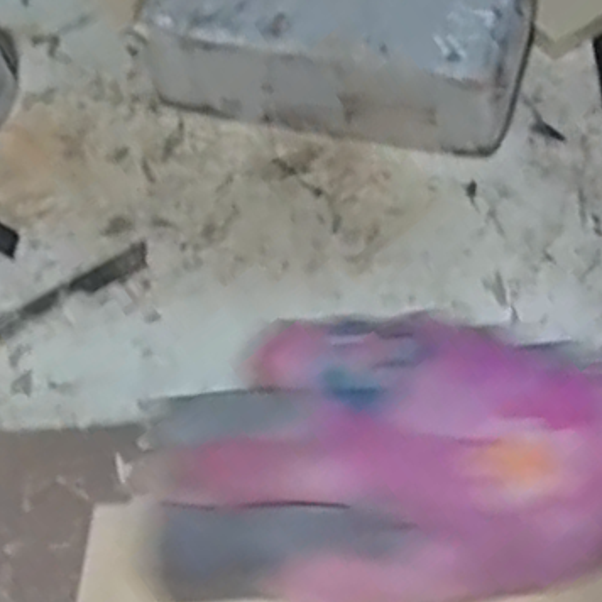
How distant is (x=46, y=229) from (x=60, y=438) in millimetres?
145

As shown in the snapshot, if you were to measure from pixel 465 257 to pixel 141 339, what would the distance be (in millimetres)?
174

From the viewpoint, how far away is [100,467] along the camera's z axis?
1.644 feet

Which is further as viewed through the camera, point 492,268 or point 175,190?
point 175,190

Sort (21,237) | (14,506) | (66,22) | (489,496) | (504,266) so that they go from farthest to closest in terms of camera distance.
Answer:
(66,22) → (21,237) → (504,266) → (14,506) → (489,496)

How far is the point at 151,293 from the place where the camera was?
573 millimetres

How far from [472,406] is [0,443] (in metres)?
0.285

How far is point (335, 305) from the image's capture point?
0.549m

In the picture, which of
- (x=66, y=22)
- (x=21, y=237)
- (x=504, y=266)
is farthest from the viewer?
(x=66, y=22)

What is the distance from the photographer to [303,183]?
60.1cm

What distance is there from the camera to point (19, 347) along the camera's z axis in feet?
1.861

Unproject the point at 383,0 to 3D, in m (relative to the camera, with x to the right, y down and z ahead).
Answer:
(0.044, -0.160, 0.575)

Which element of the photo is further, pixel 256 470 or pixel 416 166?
pixel 416 166

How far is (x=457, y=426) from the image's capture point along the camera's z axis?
0.307 metres

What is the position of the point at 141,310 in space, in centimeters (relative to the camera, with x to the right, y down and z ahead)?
(-8.4, 0.5, 56.8)

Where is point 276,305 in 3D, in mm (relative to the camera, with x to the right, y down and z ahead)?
(-13, 2, 554)

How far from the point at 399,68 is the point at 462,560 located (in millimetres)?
323

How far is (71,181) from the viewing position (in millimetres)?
624

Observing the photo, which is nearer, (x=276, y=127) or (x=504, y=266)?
(x=504, y=266)

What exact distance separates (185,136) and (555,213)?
22.1 cm

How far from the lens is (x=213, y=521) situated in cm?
32.5

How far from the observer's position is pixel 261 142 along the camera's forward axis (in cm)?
62.3

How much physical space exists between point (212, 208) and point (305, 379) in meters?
0.281
